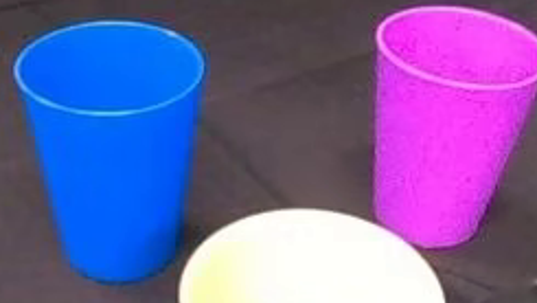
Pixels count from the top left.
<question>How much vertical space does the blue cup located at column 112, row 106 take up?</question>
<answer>81 millimetres.</answer>
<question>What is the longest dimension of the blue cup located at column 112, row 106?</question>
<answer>93 millimetres.</answer>
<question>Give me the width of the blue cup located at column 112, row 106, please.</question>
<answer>54 millimetres.</answer>
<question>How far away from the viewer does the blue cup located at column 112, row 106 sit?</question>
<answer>332 millimetres.</answer>
